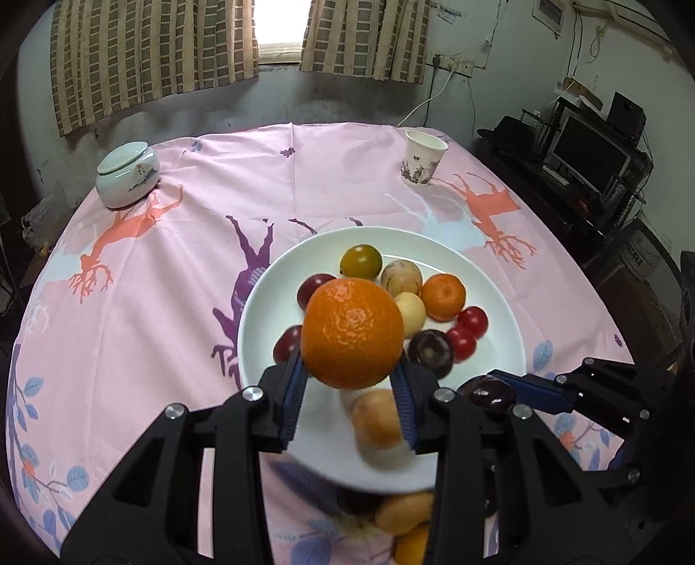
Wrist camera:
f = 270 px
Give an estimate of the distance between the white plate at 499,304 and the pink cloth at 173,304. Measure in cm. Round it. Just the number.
34
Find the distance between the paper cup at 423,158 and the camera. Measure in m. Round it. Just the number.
0.38
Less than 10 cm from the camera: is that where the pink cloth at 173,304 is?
No
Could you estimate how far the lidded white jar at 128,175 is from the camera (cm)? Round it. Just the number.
30
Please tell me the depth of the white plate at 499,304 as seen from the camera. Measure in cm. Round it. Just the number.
25
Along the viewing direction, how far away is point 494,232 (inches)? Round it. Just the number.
14
